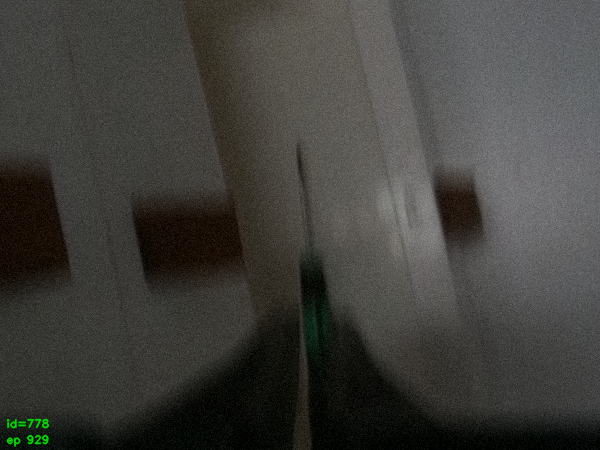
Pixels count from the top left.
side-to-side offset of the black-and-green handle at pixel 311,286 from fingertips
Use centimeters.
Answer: Estimate: 0.6 centimeters to the left.
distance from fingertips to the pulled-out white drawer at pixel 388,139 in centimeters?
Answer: Distance is 8.6 centimeters.
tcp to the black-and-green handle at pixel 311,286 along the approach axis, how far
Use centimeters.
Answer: Estimated 9.0 centimeters.
